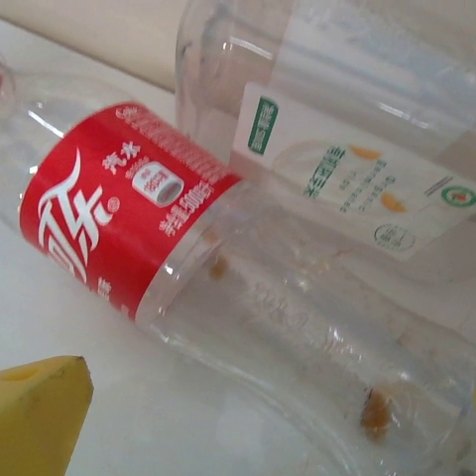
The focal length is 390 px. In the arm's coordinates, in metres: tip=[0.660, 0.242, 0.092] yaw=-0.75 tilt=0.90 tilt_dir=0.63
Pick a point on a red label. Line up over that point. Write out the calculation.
Red label: pixel (110, 217)
Going straight down, the gripper lands at: (243, 388)
Error right in the picture ≈ -0.047 m
Error up in the picture ≈ 0.042 m
Picture right, in the arm's axes = (cos(yaw), sin(yaw)) = (cos(-0.75), sin(-0.75)) = (0.732, -0.682)
Picture up, in the arm's axes = (-sin(yaw), cos(yaw)) = (0.682, 0.732)
Move = error right * picture right + error up * picture up = -0.047 * (0.732, -0.682) + 0.042 * (0.682, 0.732) = (-0.006, 0.063) m
Goal = tip + move = (0.660, 0.242) + (-0.006, 0.063) = (0.654, 0.305) m
Distance to move = sqrt((-0.006)^2 + 0.063^2) = 0.063 m
Lined up before moving (within 0.02 m)? 0.063 >= 0.02, so no
